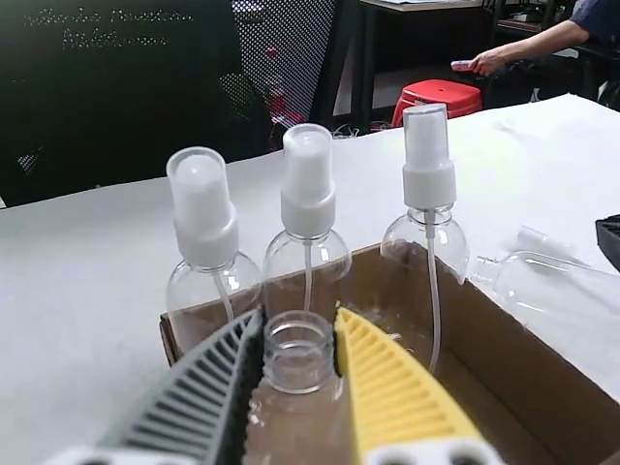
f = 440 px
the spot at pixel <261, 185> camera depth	46.0 centimeters.
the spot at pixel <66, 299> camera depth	32.9 centimeters.
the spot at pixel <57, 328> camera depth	30.4 centimeters.
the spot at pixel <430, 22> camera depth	224.2 centimeters.
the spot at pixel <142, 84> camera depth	55.3 centimeters.
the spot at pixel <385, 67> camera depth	230.1 centimeters.
